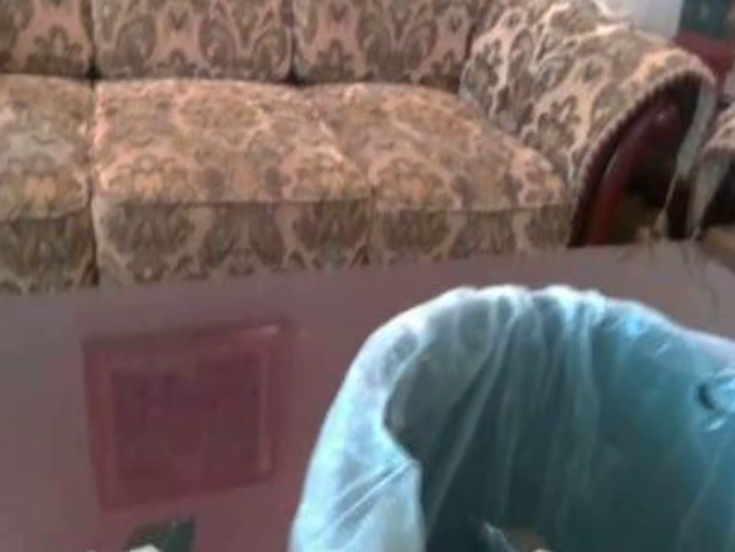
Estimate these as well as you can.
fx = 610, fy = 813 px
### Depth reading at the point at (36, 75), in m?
Roughly 1.461m.

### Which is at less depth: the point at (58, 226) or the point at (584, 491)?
The point at (584, 491), I think.

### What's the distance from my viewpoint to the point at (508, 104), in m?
Depth: 1.731m.

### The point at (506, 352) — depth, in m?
It's roughly 0.298m from the lens.

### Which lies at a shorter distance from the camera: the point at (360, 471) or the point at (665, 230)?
The point at (360, 471) is closer to the camera.

